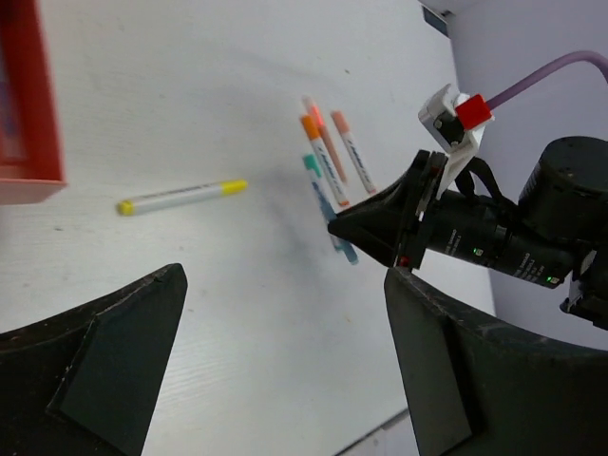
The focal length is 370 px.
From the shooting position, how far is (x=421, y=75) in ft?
2.236

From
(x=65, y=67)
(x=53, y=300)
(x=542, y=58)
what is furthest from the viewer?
(x=542, y=58)

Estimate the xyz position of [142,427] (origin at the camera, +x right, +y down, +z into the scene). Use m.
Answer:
(-0.046, 0.059, 0.111)

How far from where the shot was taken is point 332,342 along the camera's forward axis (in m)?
0.438

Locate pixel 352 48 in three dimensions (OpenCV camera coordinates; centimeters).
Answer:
(8.2, -26.8, 54.4)

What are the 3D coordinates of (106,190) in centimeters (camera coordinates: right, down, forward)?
(-15.0, -3.2, 29.2)

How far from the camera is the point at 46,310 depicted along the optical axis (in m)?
0.256

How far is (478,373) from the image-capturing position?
72 millimetres

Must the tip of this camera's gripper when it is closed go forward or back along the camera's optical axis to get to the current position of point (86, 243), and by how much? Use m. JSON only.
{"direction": "forward", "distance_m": 0.129}

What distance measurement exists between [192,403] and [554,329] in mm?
744

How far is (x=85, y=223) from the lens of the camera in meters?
0.279

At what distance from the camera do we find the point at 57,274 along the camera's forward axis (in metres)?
0.263

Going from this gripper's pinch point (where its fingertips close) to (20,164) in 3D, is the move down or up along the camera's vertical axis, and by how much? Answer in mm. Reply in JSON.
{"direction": "up", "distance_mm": 51}

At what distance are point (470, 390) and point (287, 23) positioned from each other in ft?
1.575

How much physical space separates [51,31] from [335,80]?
0.334 meters

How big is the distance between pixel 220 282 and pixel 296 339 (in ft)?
0.367

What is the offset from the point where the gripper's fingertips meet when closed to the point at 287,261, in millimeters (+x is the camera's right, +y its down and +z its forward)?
(-5, 16, 259)

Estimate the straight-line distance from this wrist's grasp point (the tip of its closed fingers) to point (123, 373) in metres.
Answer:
0.069

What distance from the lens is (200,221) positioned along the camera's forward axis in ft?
1.128

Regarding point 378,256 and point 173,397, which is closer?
point 173,397

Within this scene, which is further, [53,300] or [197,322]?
[197,322]

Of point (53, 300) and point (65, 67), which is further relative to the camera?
point (65, 67)

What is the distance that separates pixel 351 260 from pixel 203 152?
0.222 meters

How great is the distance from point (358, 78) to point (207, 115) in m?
0.277

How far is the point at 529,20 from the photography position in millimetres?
741

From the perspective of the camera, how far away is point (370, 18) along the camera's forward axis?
1.932ft

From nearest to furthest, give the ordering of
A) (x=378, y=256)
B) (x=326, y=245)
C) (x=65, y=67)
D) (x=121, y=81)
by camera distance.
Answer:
1. (x=65, y=67)
2. (x=121, y=81)
3. (x=378, y=256)
4. (x=326, y=245)
